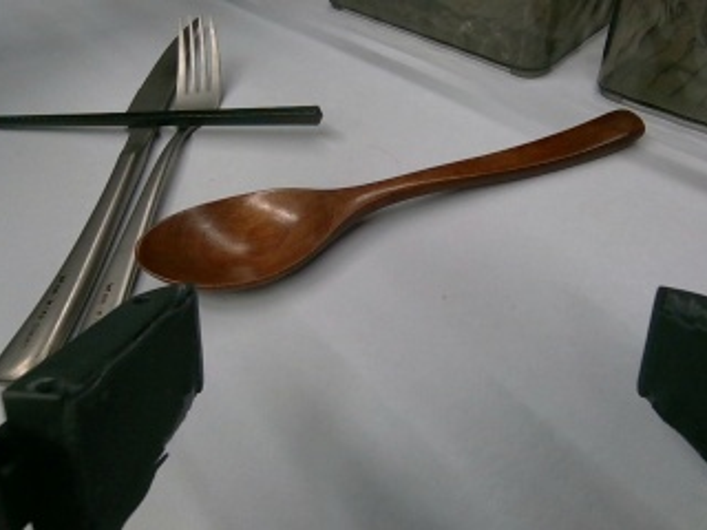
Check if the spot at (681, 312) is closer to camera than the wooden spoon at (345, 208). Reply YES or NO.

YES.

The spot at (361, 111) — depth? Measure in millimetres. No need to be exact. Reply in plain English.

Depth: 211 millimetres.

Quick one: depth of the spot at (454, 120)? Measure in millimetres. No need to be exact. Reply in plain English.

The depth is 195 millimetres.

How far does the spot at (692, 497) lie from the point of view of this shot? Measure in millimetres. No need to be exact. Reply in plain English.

Looks like 102 millimetres.

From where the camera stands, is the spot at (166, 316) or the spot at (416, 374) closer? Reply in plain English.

Going with the spot at (166, 316).

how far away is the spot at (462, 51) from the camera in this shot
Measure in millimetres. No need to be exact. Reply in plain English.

The camera is 225 millimetres from the spot at (462, 51).

